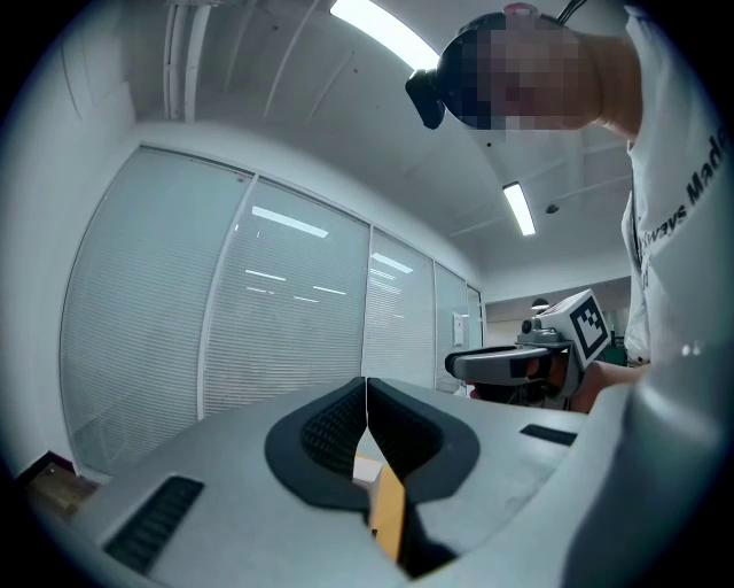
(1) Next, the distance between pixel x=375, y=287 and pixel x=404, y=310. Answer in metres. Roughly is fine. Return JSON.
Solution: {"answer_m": 0.4}
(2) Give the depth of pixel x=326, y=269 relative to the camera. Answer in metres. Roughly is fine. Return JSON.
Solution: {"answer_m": 1.3}
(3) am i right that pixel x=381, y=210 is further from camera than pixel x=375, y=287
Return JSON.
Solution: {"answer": true}
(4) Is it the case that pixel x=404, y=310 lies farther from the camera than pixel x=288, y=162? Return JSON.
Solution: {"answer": true}
